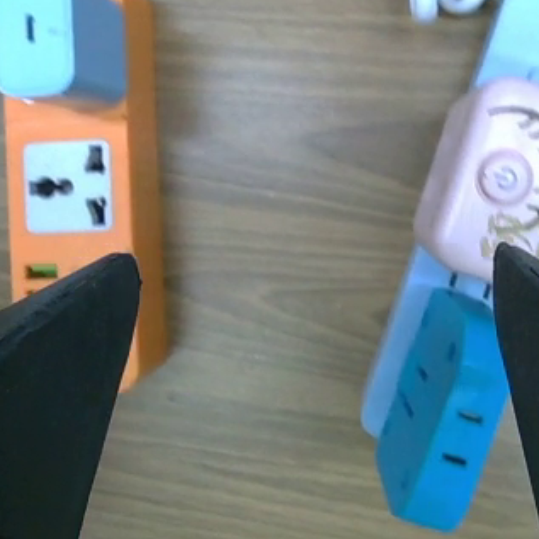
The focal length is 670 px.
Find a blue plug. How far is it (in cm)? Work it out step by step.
Pixel: (453, 397)
Opposite edges: (407, 518), (485, 303)
Size in the image = sqrt((485 - 407)^2 + (518 - 303)^2) = 229 px
True size: about 6.5 cm
Distance from the camera = focal length * true size / size in the image = 670 * 6.5 / 229 = 19.0 cm
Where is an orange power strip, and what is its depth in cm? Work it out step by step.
Pixel: (119, 133)
Opposite edges: (9, 186), (159, 178)
Size in the image = sqrt((159 - 9)^2 + (186 - 178)^2) = 150 px
True size: about 5.5 cm
Distance from the camera = focal length * true size / size in the image = 670 * 5.5 / 150 = 24.6 cm
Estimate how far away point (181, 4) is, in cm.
27.8
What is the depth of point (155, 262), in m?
0.269
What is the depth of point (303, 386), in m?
0.272
